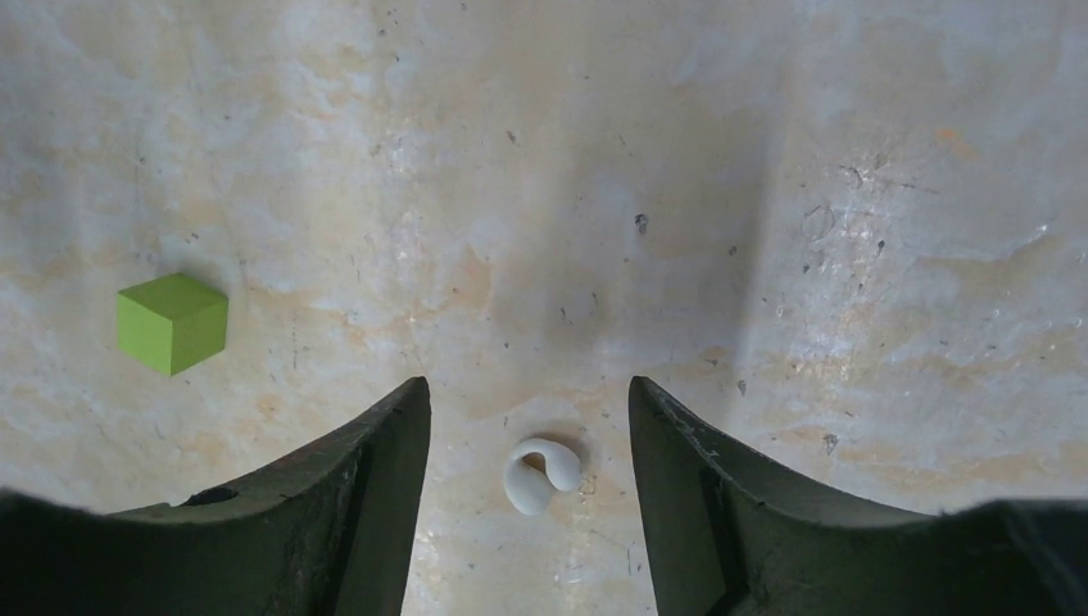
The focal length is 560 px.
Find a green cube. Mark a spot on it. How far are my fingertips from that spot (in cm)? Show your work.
Where the fingertips would meet: pixel (529, 388), depth ≈ 14.9 cm
Green cube: pixel (171, 308), depth ≈ 19.6 cm
Forward = object depth - fingertip depth = 19.6 - 14.9 = 4.7 cm
Right of the fingertips ≈ -12.9 cm
Down from the fingertips ≈ -2.2 cm
Straight-line distance = √(forward² + right² + down²) = √(4.7² + (-12.9)² + (-2.2)²) = 13.9 cm
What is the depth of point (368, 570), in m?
0.093
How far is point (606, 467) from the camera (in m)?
0.187
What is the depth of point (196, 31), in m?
0.177
